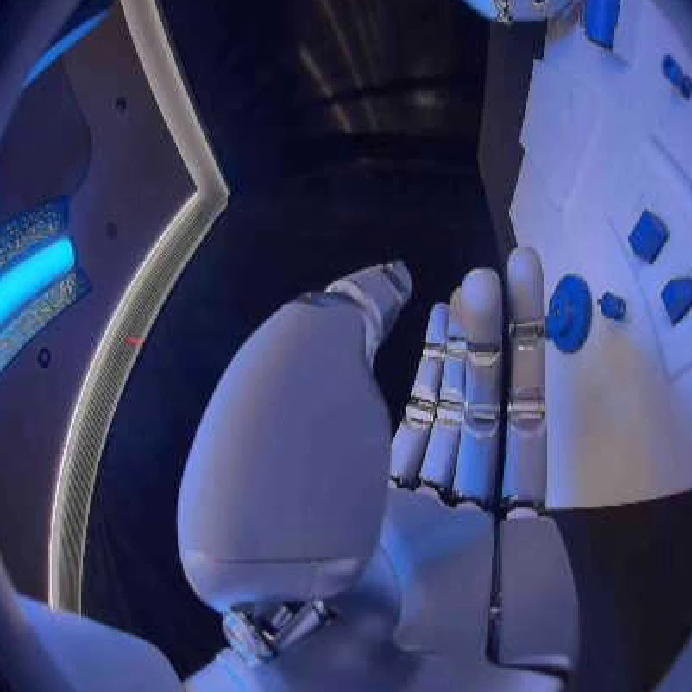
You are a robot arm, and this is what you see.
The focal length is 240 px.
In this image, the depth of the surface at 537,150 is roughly nineteen centimetres.
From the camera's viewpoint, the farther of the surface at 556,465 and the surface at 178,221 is the surface at 178,221.
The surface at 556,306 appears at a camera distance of sixteen centimetres.
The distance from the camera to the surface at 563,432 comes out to sixteen centimetres.
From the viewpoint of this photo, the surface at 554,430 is seventeen centimetres away.
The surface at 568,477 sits fourteen centimetres from the camera.
